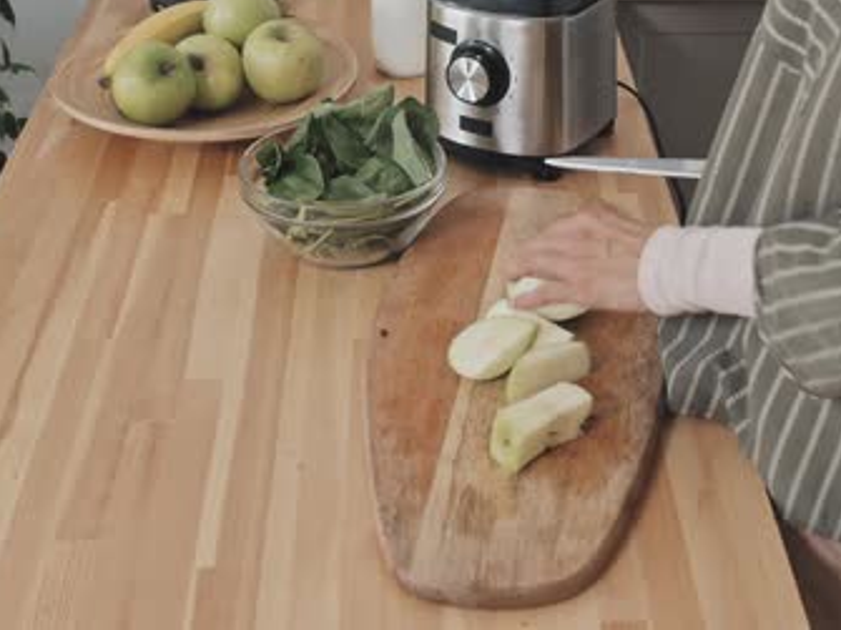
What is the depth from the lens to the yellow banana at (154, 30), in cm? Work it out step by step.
Opposite edges: (105, 58), (206, 6)
Physical size across the view ≈ 11.4 cm
Size in the image = √((206 - 105)² + (58 - 6)²) = 114 px
Focal length ≈ 1530 px
Depth = focal length · physical size / size in the image = 1530 · 11.4 / 114 = 153.0 cm
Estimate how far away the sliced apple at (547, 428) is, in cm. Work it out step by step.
Opposite edges: (490, 456), (592, 395)
Physical size across the view ≈ 7.9 cm
Size in the image = √((592 - 490)² + (456 - 395)²) = 119 px
Depth = focal length · physical size / size in the image = 1530 · 7.9 / 119 = 101.6 cm
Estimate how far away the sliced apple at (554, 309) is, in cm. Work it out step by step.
Opposite edges: (508, 283), (580, 317)
Physical size across the view ≈ 5.9 cm
Size in the image = √((580 - 508)² + (317 - 283)²) = 80 px
Depth = focal length · physical size / size in the image = 1530 · 5.9 / 80 = 112.8 cm
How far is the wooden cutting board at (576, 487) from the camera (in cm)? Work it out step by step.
Opposite edges: (514, 187), (514, 609)
Physical size across the view ≈ 28.0 cm
Size in the image = 609 - 187 = 422 px
Depth = focal length · physical size / size in the image = 1530 · 28.0 / 422 = 101.5 cm
